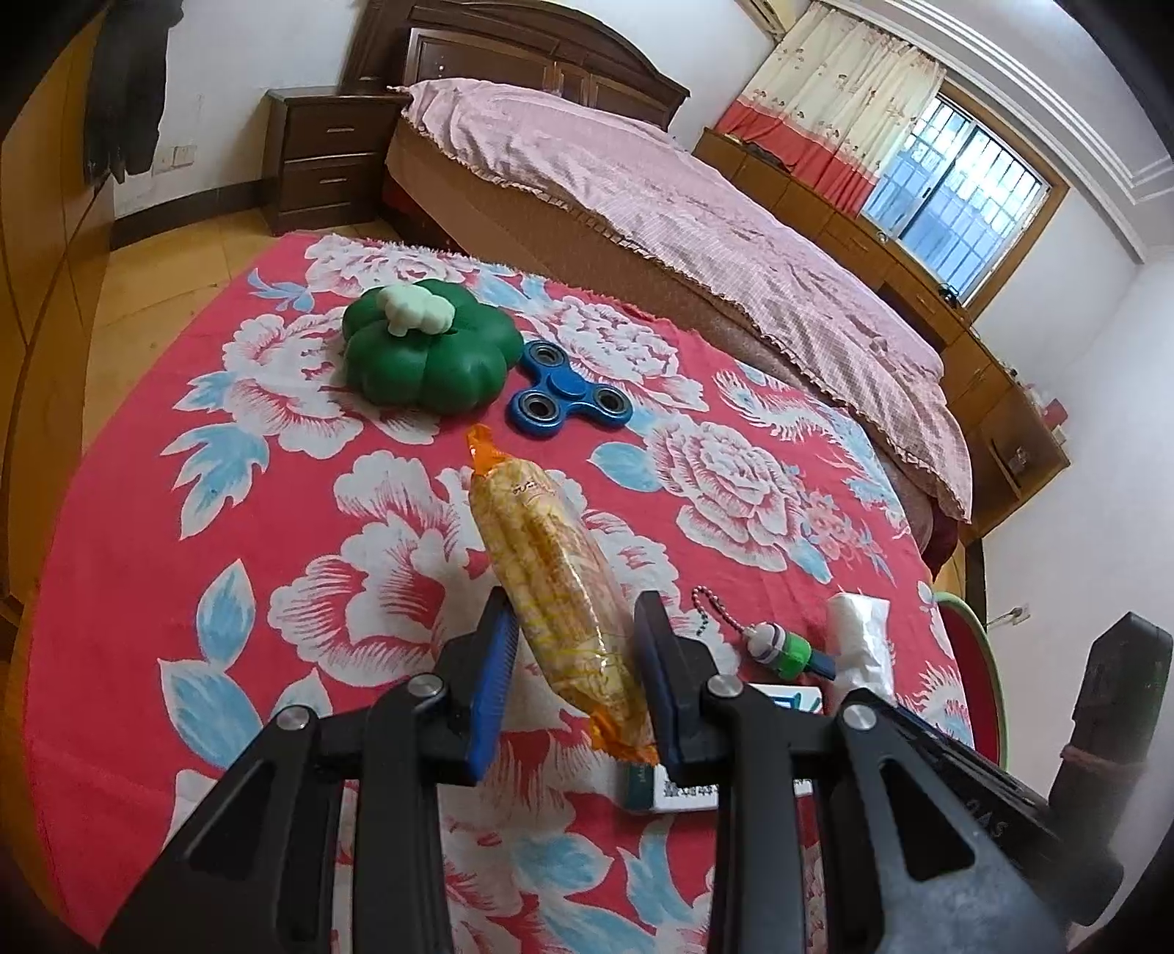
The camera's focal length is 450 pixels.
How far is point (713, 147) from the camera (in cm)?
252.5
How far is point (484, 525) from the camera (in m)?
0.12
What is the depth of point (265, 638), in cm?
11.7
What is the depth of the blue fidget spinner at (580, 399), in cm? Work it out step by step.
True size ≈ 5.8 cm
Opposite edges: (530, 385), (632, 415)
Apparent size = √((632 − 530)² + (415 − 385)²) = 106 px
Distance = focal length × true size / apparent size = 450 × 5.8 / 106 = 24.6 cm
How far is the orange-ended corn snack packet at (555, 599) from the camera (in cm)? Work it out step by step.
True size ≈ 2.6 cm
Opposite edges: (518, 617), (613, 573)
Apparent size = √((613 − 518)² + (617 − 573)²) = 105 px
Distance = focal length × true size / apparent size = 450 × 2.6 / 105 = 11.1 cm
